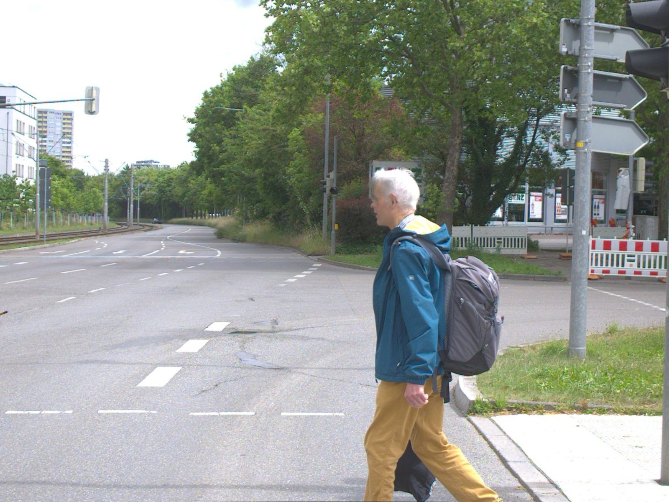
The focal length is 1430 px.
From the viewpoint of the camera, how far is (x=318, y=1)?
43510mm

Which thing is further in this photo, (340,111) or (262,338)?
(340,111)

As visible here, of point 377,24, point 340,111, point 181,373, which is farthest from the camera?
point 340,111

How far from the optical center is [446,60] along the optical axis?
1858 inches

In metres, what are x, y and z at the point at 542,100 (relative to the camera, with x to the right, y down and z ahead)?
(6.35, -4.57, 43.71)

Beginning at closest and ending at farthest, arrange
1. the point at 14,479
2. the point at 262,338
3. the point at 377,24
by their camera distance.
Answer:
the point at 14,479 < the point at 262,338 < the point at 377,24

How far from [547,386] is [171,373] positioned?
3.77 m

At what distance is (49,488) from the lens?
8149 millimetres

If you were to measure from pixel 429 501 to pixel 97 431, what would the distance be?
4.05m

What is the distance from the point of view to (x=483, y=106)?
2153 inches

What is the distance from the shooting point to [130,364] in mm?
14439

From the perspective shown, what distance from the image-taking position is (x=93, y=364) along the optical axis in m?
14.5

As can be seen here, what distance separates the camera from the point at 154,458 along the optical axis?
30.6ft

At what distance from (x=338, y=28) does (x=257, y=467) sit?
37219 millimetres

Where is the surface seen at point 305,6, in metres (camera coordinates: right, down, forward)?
(-0.94, -7.77, 45.93)

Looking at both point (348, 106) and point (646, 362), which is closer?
point (646, 362)

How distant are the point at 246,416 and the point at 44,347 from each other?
5.59 metres

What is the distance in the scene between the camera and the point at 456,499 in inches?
270

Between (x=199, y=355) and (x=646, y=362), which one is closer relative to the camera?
(x=646, y=362)

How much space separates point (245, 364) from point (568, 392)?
4.19 m

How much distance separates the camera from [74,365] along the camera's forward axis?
14.3m

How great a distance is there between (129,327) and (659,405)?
30.2 feet

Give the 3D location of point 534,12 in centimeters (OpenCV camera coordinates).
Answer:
(552, -653, 3951)
